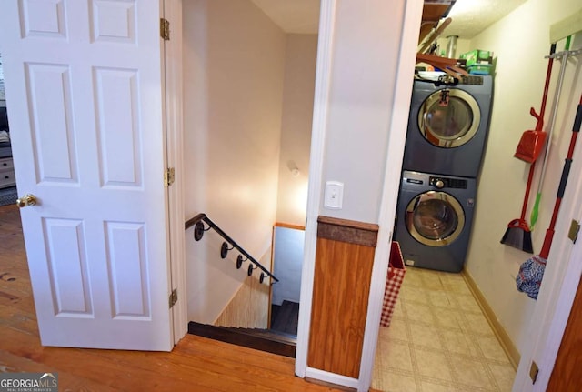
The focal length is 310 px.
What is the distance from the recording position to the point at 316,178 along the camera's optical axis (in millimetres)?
1459

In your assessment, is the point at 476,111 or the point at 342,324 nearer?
the point at 342,324

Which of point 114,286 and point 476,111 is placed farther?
point 476,111

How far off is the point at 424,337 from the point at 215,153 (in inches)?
76.3

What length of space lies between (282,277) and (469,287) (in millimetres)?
2971

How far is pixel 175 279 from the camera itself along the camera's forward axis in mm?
1816

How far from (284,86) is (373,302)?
3.25 metres

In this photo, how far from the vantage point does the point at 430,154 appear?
108 inches

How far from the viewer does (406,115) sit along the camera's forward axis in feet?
4.29

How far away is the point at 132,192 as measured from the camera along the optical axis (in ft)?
5.25

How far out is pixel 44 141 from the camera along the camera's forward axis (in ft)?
5.00

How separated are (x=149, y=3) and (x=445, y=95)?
224cm

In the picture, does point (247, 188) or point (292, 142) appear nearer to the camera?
point (247, 188)

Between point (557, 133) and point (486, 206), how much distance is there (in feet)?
3.13

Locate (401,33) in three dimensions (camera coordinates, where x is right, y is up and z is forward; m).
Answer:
(0.44, 0.65, 1.25)

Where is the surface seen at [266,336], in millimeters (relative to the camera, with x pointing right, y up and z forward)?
(-158, -927, 2062)

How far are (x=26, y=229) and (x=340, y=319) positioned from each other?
5.48 ft

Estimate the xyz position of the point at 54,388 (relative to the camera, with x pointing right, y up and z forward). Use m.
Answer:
(-1.18, -0.96, 1.56)

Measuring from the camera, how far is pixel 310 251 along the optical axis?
154cm

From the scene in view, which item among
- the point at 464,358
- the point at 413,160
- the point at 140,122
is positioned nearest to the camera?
the point at 140,122

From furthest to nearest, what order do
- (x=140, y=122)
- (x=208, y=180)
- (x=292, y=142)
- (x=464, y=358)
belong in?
(x=292, y=142)
(x=208, y=180)
(x=464, y=358)
(x=140, y=122)

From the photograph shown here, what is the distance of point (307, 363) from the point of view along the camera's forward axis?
1.69 metres

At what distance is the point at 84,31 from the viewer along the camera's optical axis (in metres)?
1.43
